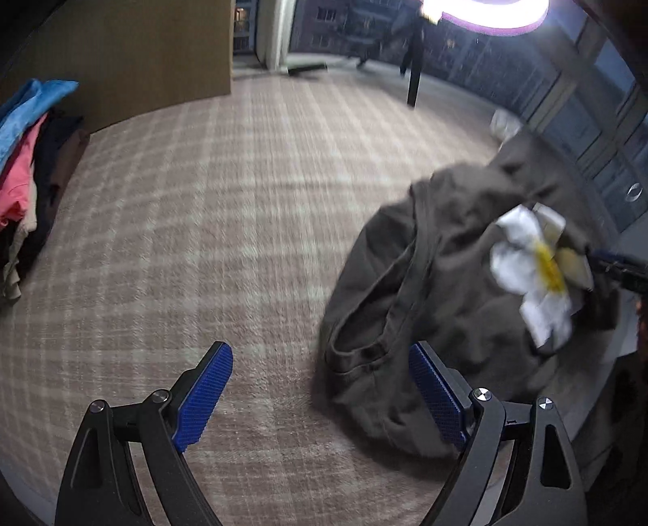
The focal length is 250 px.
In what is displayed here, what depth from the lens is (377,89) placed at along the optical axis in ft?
1.100

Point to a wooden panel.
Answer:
(142, 53)

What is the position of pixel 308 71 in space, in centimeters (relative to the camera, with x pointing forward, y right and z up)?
(33.9, -2.3, 35.4)

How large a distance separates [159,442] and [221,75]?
41.6cm

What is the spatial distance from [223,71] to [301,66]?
148 millimetres

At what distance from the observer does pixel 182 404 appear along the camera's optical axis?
2.49 inches

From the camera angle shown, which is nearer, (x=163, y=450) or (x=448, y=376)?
(x=163, y=450)

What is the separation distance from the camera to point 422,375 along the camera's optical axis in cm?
9.4

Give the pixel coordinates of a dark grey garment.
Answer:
(446, 263)

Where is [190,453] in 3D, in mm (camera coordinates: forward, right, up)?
(116, -88, -123)

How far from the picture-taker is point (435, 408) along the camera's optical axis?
0.077 m

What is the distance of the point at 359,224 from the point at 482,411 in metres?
0.170

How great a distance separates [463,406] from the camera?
0.061m

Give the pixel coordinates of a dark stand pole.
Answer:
(413, 81)

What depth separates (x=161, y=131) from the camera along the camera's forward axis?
22.6cm

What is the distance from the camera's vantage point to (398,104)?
322 mm

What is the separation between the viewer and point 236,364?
0.484ft

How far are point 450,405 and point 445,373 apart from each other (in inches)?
0.62

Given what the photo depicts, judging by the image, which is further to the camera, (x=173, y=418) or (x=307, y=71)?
(x=307, y=71)
